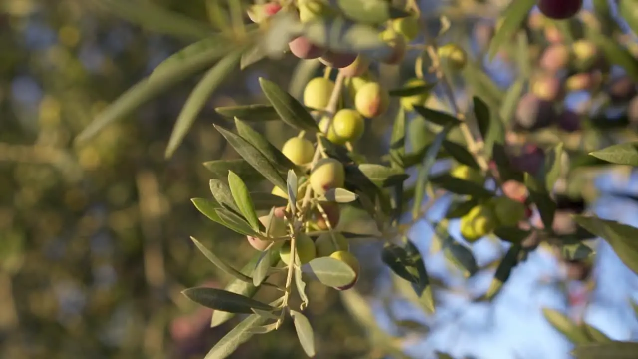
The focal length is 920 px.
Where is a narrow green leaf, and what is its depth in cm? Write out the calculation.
Location: (201, 98)
Opposite edges: (165, 156), (238, 50)
Size in pixels = sqrt((238 - 165)^2 + (156 - 50)^2) = 129 px
True size: about 5.6 cm
Distance = focal length * true size / size in pixels = 920 * 5.6 / 129 = 39.9 cm
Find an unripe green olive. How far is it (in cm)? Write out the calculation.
Location: (270, 230)
Opposite edges: (254, 248), (283, 211)
Size in pixels = sqrt((283 - 254)^2 + (248 - 211)^2) = 47 px
True size: about 1.8 cm
Distance = focal length * true size / size in pixels = 920 * 1.8 / 47 = 35.2 cm
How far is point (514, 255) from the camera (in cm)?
42.8
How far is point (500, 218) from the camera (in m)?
0.44
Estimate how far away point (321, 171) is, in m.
0.37
